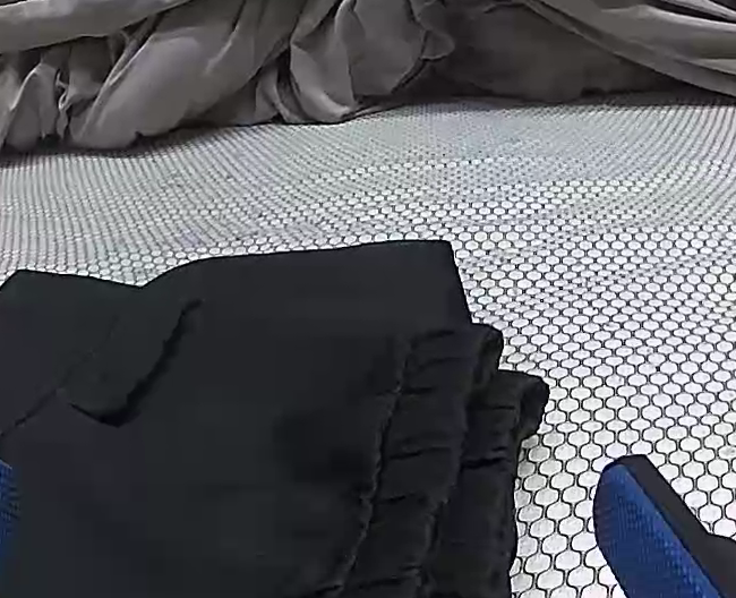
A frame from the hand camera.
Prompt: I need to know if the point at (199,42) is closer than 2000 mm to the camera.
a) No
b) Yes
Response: b

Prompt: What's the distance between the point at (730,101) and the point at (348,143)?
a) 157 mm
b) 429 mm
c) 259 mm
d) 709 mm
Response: b

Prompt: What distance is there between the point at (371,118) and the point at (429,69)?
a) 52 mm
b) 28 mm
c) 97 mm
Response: c

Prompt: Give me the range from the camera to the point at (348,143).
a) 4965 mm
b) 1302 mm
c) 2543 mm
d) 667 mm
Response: d

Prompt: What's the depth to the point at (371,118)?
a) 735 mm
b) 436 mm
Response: a

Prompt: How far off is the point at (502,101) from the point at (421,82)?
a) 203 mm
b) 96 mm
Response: b

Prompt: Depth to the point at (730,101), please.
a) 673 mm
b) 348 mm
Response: a

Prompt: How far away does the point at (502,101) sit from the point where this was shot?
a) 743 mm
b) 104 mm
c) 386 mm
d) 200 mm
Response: a

